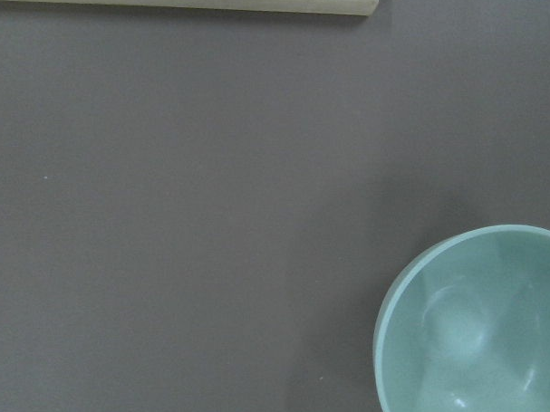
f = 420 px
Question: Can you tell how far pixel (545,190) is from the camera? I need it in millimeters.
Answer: ~264 mm

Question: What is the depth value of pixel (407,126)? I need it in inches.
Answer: ~10.3 in

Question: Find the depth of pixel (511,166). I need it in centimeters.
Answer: ~26.3 cm

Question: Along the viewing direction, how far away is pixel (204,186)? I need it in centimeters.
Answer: ~25.7 cm

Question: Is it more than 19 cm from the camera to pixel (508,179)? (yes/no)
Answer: yes

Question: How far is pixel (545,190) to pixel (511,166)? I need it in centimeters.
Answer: ~2.7 cm

